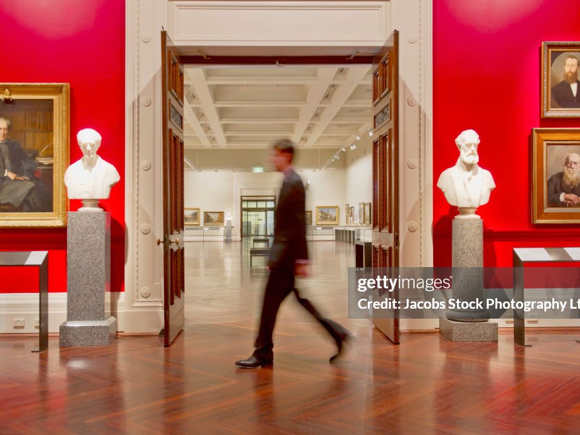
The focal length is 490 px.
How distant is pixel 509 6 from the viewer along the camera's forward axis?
5520 millimetres

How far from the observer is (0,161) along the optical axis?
5.18 metres

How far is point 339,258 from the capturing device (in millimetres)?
14252

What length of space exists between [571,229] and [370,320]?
250cm

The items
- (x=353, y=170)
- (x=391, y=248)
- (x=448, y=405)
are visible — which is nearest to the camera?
(x=448, y=405)

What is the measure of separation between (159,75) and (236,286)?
440cm

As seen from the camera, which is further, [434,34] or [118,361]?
[434,34]

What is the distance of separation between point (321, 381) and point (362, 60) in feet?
12.4

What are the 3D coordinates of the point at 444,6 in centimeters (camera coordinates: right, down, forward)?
(171, -233, 548)

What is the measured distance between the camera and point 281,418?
2.92 metres

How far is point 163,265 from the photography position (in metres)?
5.23

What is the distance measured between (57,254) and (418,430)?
4.16m

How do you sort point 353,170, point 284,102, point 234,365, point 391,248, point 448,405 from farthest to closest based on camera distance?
point 353,170 > point 284,102 > point 391,248 > point 234,365 > point 448,405

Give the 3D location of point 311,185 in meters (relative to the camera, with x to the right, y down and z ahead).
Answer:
(1.09, -1.61, 24.71)

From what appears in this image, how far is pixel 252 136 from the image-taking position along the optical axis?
21.1 meters

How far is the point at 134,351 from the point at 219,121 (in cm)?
1347

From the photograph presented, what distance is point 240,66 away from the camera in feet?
19.4

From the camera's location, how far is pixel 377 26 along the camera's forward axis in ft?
17.7

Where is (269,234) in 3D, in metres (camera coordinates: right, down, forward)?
(-1.07, 0.88, 25.59)

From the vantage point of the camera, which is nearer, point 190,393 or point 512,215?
point 190,393

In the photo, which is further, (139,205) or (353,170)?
(353,170)

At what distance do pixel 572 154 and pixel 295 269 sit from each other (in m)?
3.74

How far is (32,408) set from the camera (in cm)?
306
